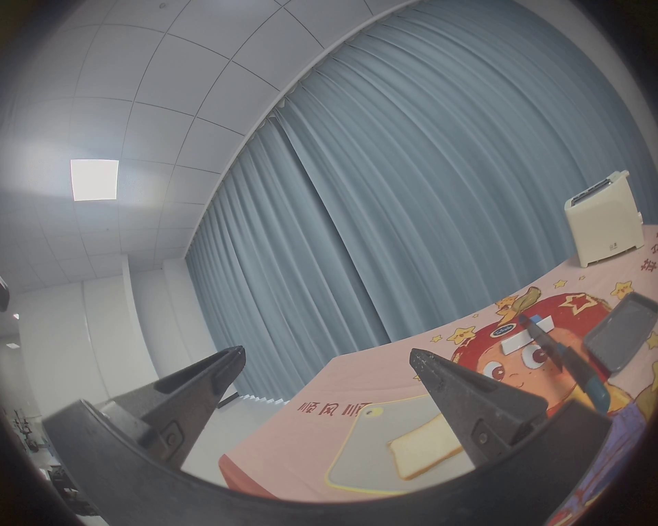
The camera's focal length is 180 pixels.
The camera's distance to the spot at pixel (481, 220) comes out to 75.1 cm.
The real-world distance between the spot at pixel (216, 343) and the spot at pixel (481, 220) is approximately 368.3 cm.
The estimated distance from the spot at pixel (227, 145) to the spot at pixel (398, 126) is 173.7 cm.
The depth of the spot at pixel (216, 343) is 258.8 cm.
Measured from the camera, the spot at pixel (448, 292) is 87.1 cm away.
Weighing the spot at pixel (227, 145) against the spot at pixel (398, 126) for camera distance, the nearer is the spot at pixel (398, 126).
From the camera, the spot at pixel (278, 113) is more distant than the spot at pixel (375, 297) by 29.7 cm.
